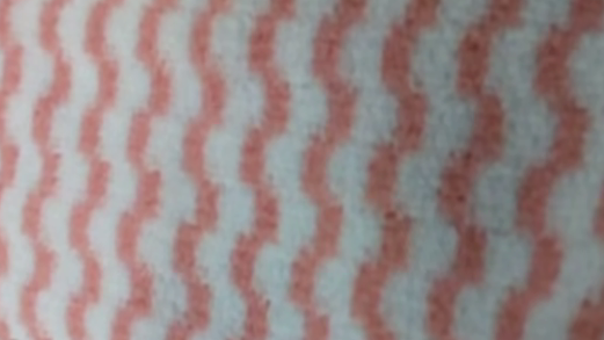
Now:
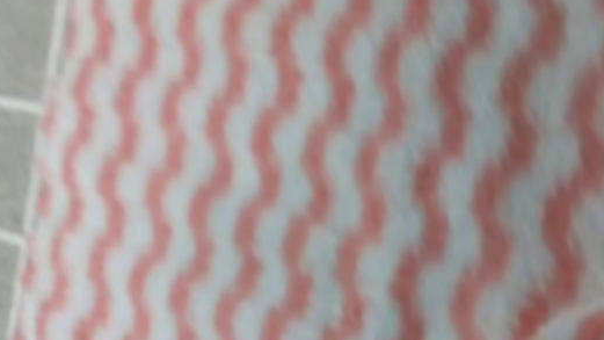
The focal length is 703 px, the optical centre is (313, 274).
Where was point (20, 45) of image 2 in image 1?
out of view
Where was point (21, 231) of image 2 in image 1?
out of view
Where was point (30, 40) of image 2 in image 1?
out of view
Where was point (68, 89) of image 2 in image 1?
out of view
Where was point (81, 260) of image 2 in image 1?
out of view
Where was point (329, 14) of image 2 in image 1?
out of view
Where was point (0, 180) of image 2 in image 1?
out of view
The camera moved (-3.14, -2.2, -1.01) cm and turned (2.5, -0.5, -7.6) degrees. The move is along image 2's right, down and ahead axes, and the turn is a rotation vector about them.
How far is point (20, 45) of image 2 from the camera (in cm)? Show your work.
In image 1: out of view, so can't triangulate
Depth: about 21.2 cm
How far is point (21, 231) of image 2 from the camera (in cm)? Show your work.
In image 1: out of view, so can't triangulate
Depth: about 21.4 cm
